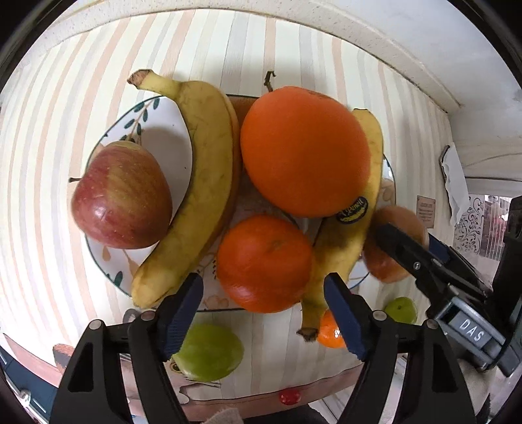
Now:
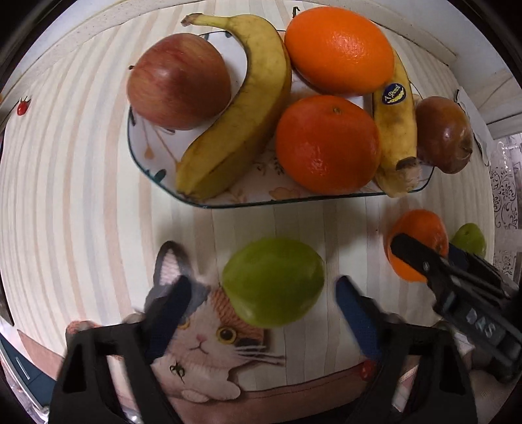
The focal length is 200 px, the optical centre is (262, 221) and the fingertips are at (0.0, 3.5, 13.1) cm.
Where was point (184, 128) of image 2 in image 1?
[132, 248]
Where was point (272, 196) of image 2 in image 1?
[205, 305]
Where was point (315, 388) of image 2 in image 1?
[244, 403]
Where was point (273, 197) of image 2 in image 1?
[206, 306]
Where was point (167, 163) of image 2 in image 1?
[123, 263]
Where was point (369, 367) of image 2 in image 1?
[287, 394]
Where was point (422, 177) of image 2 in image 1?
[358, 275]
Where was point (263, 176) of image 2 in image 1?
[202, 278]
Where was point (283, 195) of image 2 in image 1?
[214, 305]
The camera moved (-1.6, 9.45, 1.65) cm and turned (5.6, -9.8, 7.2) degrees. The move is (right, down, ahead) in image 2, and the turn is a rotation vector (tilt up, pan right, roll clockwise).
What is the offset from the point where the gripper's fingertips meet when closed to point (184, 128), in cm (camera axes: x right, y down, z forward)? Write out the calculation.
Match in image 1: (132, 248)
Lens distortion: too large to triangulate
Estimated depth ≈ 11.1 cm
Right of the camera ≈ -4.9 cm
Down from the camera ≈ -5.9 cm
From the fingertips = (right, down, depth) - fingertips = (-4.9, -5.9, 11.1) - (0.0, 3.5, 13.1) = (-4.9, -9.4, -2.0) cm
Between the fingers? no
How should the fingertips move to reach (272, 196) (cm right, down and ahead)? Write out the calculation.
Match in image 1: (205, 305)
Lens distortion: small
Corrected for the turn = (205, 305) rotated by (-5.6, 9.8, -7.2) degrees = (251, 331)
Shift in y = 331 - 196 = 135 px
Pixels from centre = 331 - 221 = 110 px
Depth = (focal length * move down - pixels from centre * move ahead) / shift = (200 * 9.45 - 110 * 1.65) / 135 = (1890 - 181.5) / 135 = 1708.5 / 135 = 12.7 cm
Right of the camera = (x - centre x) * depth / focal length = (272 - 262) * 12.7 / 200 = 0.6 cm
Down from the camera = (y - centre y) * depth / focal length = (196 - 221) * 12.7 / 200 = -1.6 cm
From the fingertips = (right, down, depth) - fingertips = (0.6, -1.6, 12.7) - (0.0, 3.5, 13.1) = (0.6, -5.1, -0.4) cm
Between the fingers? no
